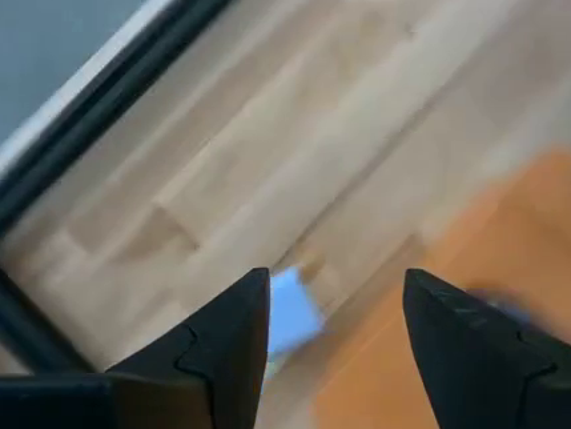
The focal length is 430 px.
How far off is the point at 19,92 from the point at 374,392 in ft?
0.978

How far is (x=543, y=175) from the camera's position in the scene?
0.255 meters

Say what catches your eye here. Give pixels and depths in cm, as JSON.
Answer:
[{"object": "tiny white cube", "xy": [296, 311], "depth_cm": 24.2}]

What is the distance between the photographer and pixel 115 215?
27.6 centimetres

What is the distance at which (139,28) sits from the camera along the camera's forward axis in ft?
0.865

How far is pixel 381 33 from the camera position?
0.266 m

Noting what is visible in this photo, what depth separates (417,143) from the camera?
262 millimetres

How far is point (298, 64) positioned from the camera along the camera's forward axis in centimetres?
26.9

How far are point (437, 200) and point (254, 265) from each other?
0.390ft

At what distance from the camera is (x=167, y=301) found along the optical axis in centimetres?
27.2

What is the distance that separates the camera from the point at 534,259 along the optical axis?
253mm

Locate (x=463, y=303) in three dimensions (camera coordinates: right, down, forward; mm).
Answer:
(35, 17, 82)

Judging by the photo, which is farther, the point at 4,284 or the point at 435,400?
the point at 4,284

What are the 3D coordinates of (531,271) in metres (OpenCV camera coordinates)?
(0.148, 0.034, 0.253)

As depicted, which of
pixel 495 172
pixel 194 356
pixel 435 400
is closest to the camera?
pixel 194 356

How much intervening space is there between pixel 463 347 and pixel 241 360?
0.039 meters

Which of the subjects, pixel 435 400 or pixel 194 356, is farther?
pixel 435 400

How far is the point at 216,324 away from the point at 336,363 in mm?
206
